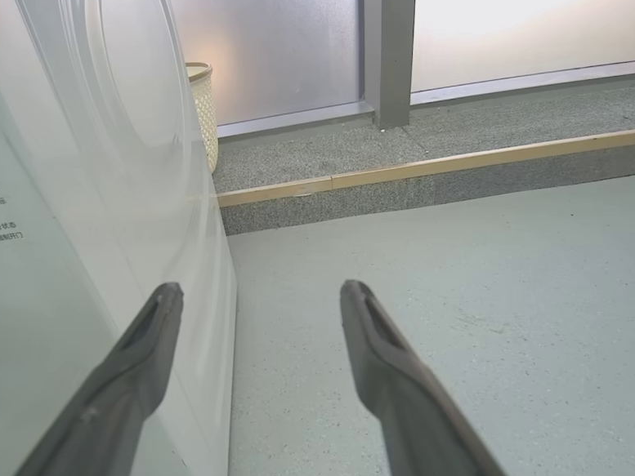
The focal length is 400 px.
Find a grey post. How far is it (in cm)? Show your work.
Location: (385, 33)
Edge pixels: (364, 36), (413, 36)
Size in pixels = 413 - 364 = 49 px
Real size ~ 12.0 cm
Distance = focal length * real size / size in pixels = 400 * 12.0 / 49 = 98.0 cm
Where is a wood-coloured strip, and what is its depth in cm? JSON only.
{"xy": [516, 156], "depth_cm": 91.0}
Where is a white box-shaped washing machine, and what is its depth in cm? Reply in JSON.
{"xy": [67, 188], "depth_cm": 23.0}
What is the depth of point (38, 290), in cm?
24.3
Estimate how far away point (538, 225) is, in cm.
85.3
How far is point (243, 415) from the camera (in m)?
0.598
